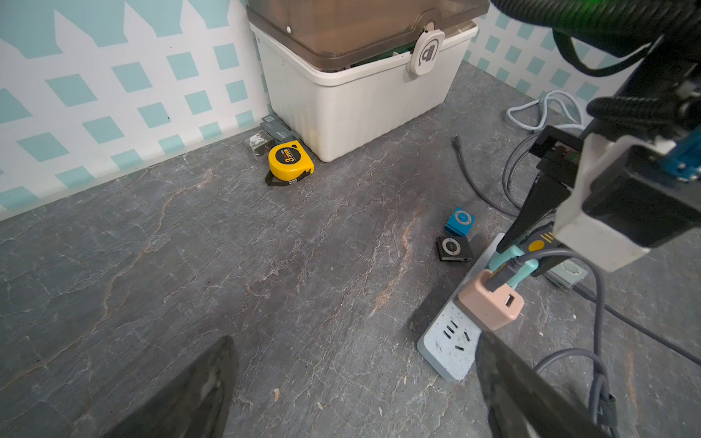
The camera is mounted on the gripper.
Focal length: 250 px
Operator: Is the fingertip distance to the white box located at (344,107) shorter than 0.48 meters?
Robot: Yes
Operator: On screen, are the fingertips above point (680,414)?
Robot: Yes
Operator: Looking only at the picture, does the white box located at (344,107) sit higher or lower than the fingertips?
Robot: Higher
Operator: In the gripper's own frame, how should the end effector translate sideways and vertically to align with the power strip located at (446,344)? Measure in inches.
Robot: 3.4 inches right; 4.7 inches down
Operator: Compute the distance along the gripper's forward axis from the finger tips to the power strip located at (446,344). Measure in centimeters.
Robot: 9.0 centimeters
